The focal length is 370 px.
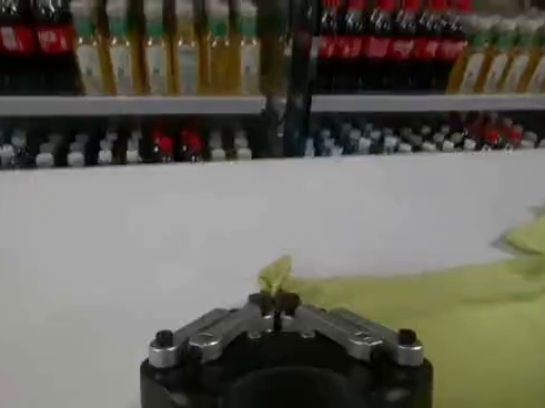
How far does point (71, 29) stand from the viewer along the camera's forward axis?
2.518 feet

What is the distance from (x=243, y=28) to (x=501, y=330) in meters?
0.815

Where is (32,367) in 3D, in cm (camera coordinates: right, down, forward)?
(-13.4, 9.1, 19.4)

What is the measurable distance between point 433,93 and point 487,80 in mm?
171

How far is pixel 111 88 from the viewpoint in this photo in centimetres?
83.8

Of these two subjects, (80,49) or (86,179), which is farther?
(80,49)

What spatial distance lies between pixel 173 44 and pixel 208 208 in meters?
0.636

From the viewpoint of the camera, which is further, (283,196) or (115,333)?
(283,196)

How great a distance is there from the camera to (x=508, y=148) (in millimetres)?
1177

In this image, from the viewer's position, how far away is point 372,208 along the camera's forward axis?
0.375 meters

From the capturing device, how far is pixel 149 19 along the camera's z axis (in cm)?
79.8

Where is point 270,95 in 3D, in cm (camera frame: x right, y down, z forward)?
(-0.7, -26.1, 88.9)

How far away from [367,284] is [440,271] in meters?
0.064

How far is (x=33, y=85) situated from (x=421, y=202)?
33.35 inches

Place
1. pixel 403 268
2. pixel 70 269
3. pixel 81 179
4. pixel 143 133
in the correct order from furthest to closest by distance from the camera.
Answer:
pixel 143 133 > pixel 81 179 > pixel 403 268 > pixel 70 269

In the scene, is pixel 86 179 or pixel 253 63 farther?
pixel 253 63

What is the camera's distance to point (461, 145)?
1182 mm

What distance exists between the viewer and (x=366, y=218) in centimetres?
35.9

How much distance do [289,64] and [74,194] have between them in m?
0.594

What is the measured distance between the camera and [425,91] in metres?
1.043

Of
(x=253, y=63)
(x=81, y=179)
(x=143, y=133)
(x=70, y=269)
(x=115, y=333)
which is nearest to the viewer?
(x=115, y=333)

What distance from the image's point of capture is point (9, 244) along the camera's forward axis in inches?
10.91

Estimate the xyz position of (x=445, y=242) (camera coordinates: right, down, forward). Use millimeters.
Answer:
(155, 35, 337)
